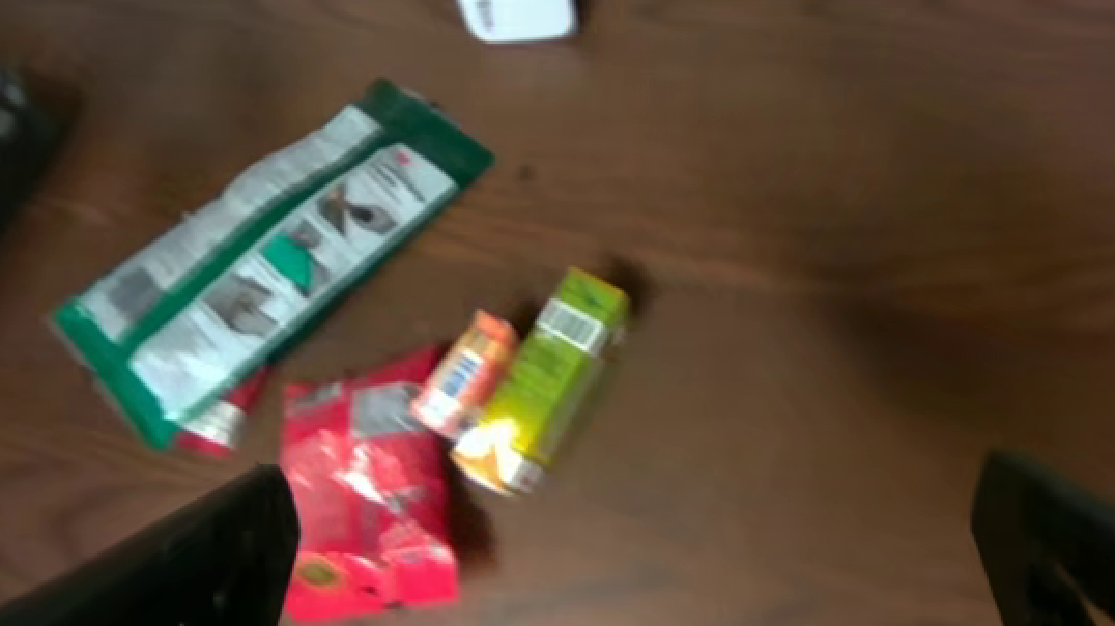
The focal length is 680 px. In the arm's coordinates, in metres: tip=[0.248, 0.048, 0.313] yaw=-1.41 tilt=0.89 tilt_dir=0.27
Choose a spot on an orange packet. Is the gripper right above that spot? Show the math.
Orange packet: at (465, 380)
Spot straight below the gripper: (697, 582)
Error right in the image ≈ -0.127 m
Error up in the image ≈ 0.104 m
Image right, in the arm's axes = (cos(yaw), sin(yaw)) = (cos(-1.41), sin(-1.41)) = (0.160, -0.987)
Image up, in the arm's axes = (-sin(yaw), cos(yaw)) = (0.987, 0.160)
Move = error right * image right + error up * image up = -0.127 * (0.160, -0.987) + 0.104 * (0.987, 0.160) = (0.082, 0.142) m
Goal = tip + move = (0.248, 0.048) + (0.082, 0.142) = (0.330, 0.190) m
Distance to move = sqrt(0.082^2 + 0.142^2) = 0.164 m
Lined up (within 0.02 m)? 0.164 >= 0.02, so no
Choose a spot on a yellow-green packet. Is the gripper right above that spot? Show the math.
Yellow-green packet: at (506, 448)
Spot straight below the gripper: (697, 582)
Error right in the image ≈ -0.098 m
Error up in the image ≈ 0.064 m
Image right, in the arm's axes = (cos(yaw), sin(yaw)) = (cos(-1.41), sin(-1.41)) = (0.160, -0.987)
Image up, in the arm's axes = (-sin(yaw), cos(yaw)) = (0.987, 0.160)
Move = error right * image right + error up * image up = -0.098 * (0.160, -0.987) + 0.064 * (0.987, 0.160) = (0.047, 0.107) m
Goal = tip + move = (0.248, 0.048) + (0.047, 0.107) = (0.295, 0.155) m
Distance to move = sqrt(0.047^2 + 0.107^2) = 0.117 m
Lined up (within 0.02 m)? 0.117 >= 0.02, so no
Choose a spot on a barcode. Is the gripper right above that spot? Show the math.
Barcode: at (566, 322)
Spot straight below the gripper: (697, 582)
Error right in the image ≈ -0.067 m
Error up in the image ≈ 0.136 m
Image right, in the arm's axes = (cos(yaw), sin(yaw)) = (cos(-1.41), sin(-1.41)) = (0.160, -0.987)
Image up, in the arm's axes = (-sin(yaw), cos(yaw)) = (0.987, 0.160)
Move = error right * image right + error up * image up = -0.067 * (0.160, -0.987) + 0.136 * (0.987, 0.160) = (0.124, 0.088) m
Goal = tip + move = (0.248, 0.048) + (0.124, 0.088) = (0.372, 0.136) m
Distance to move = sqrt(0.124^2 + 0.088^2) = 0.152 m
Lined up (within 0.02 m)? 0.152 >= 0.02, so no
